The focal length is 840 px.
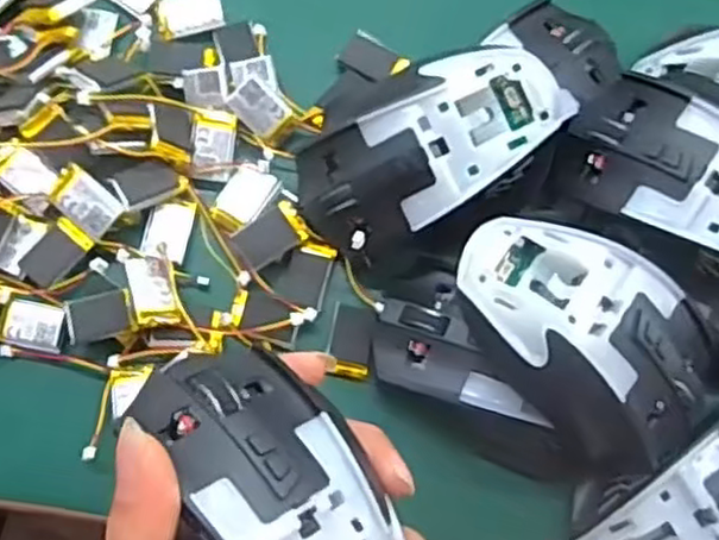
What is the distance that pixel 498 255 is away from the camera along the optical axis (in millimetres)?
336

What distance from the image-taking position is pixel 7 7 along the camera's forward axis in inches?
16.01

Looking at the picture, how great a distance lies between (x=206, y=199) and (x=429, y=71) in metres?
0.12

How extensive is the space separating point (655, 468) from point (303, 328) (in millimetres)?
162

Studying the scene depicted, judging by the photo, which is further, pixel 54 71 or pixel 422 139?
pixel 54 71

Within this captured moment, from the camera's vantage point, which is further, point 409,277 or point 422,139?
point 409,277

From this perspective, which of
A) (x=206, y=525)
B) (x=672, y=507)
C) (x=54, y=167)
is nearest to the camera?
(x=206, y=525)

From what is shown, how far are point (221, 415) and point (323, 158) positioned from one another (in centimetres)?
15.6

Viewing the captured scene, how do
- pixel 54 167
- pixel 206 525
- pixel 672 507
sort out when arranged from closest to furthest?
1. pixel 206 525
2. pixel 672 507
3. pixel 54 167

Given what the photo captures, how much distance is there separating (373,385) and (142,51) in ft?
0.63

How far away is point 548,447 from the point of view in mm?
358

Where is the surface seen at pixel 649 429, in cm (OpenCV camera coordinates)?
(11.5, 6.3, 33.5)

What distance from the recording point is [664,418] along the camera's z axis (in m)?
0.34

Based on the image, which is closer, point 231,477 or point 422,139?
point 231,477

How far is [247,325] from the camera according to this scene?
1.228 ft

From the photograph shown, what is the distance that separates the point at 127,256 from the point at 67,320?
0.04m

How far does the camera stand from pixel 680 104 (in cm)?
34.3

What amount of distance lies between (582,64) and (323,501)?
9.79 inches

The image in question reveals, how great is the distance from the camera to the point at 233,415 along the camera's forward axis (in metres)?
0.25

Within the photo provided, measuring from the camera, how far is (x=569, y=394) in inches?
12.90

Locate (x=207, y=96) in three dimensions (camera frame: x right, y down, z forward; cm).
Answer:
(-7.1, -8.1, 39.7)

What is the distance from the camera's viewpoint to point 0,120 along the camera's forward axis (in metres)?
0.38

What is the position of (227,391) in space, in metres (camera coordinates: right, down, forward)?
(-0.041, 0.038, 0.259)
